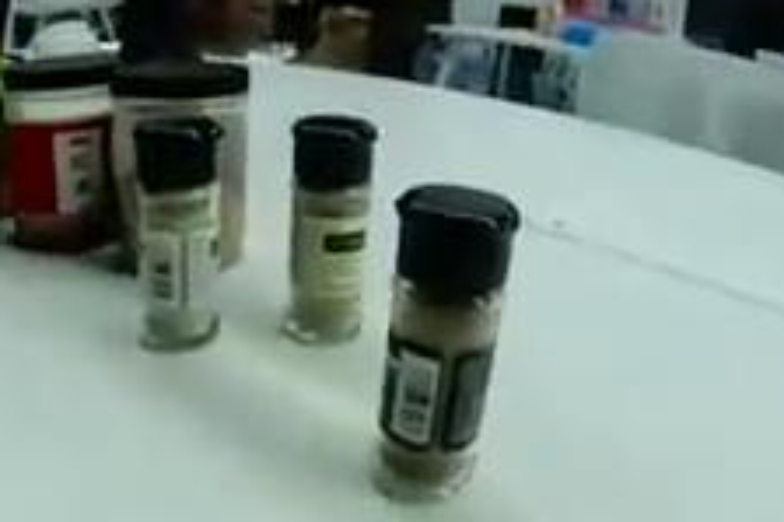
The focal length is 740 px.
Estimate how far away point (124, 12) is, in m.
5.309
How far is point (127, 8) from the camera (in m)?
5.307
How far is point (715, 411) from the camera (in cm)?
32.5
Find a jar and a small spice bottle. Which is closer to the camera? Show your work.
Jar: at (54, 99), depth ≈ 42.6 cm
Small spice bottle: at (460, 232), depth ≈ 21.9 cm
Comparison: 21.9 < 42.6
Closer: small spice bottle
